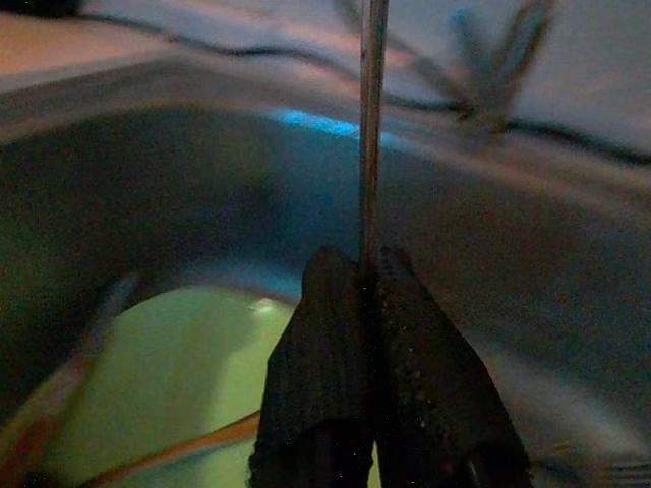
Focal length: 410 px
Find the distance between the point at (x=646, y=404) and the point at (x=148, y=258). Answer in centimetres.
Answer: 39.6 centimeters.
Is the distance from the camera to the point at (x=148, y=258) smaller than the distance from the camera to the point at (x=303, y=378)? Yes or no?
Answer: No.
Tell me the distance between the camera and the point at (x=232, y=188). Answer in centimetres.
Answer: 33.0 centimeters.
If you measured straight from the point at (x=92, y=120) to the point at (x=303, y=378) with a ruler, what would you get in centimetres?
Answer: 25.2 centimeters.
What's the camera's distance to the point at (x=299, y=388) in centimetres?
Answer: 5.9 centimeters.
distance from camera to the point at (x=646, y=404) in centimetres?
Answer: 30.8 centimeters.
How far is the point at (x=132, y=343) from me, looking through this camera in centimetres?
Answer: 27.3 centimeters.
